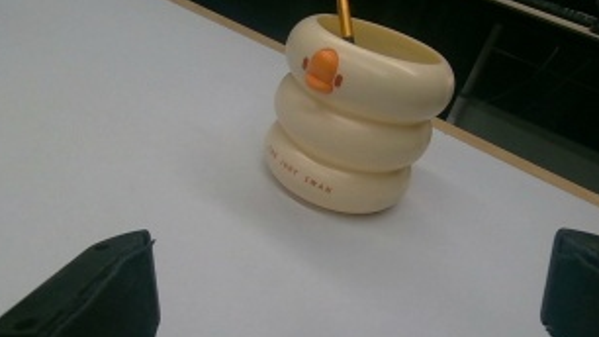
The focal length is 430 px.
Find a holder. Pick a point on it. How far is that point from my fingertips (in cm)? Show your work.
Where the fingertips would meet: pixel (344, 244), depth ≈ 11.2 cm
Holder: pixel (357, 118), depth ≈ 23.4 cm
Forward = object depth − fingertip depth = 23.4 − 11.2 = 12.2 cm
Right of the fingertips ≈ 1.7 cm
Down from the fingertips ≈ -6.2 cm
Distance = √(forward² + right² + down²) = √(12.2² + 1.7² + (-6.2)²) = 13.8 cm
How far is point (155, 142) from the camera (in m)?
0.29
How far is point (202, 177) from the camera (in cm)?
26.9
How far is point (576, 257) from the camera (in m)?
0.08
